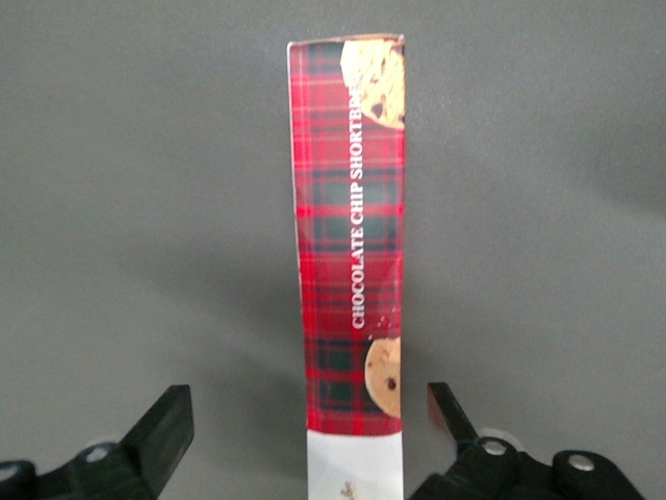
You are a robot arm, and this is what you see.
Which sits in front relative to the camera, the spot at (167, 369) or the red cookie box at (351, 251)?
Measured from the camera, the closer of the spot at (167, 369) and the red cookie box at (351, 251) is the red cookie box at (351, 251).
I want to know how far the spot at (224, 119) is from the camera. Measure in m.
Looking through the camera, the spot at (224, 119) is about 0.226 metres away.
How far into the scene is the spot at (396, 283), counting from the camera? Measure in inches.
The spot at (396, 283) lies at roughly 7.1 inches from the camera.
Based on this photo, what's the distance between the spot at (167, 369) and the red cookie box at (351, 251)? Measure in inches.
The direct distance between the spot at (167, 369) and the red cookie box at (351, 251) works out to 6.0 inches.
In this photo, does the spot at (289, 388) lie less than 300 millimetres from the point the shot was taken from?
Yes
